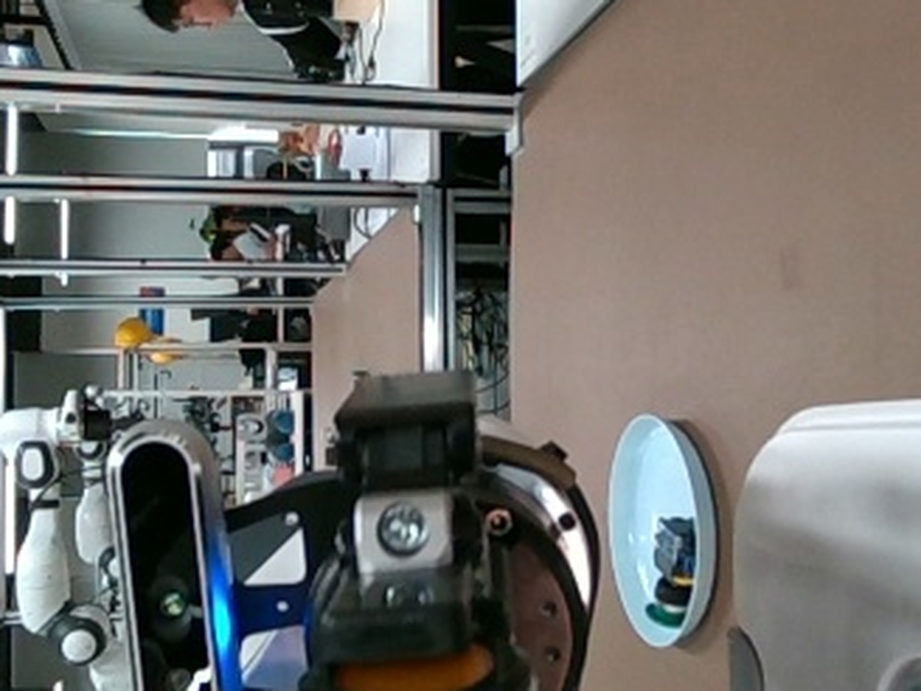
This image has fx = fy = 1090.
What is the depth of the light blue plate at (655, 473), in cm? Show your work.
Real span ≈ 17.1 cm
Edge pixels: (664, 422), (664, 644)
Span in pixels = 644 - 422 = 222 px
Depth = focal length * real span / span in pixels = 1090 * 17.1 / 222 = 84.0 cm
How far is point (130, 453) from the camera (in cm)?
29.4
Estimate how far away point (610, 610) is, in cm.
101.6
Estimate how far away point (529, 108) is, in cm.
133.0
